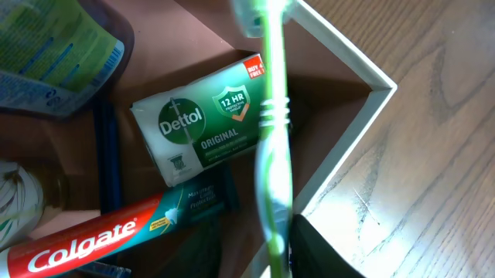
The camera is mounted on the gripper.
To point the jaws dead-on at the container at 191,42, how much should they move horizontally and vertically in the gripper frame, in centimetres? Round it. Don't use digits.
four centimetres left, six centimetres up
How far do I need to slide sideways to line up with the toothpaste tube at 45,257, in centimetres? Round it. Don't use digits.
ten centimetres left
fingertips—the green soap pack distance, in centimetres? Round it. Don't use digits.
eight centimetres
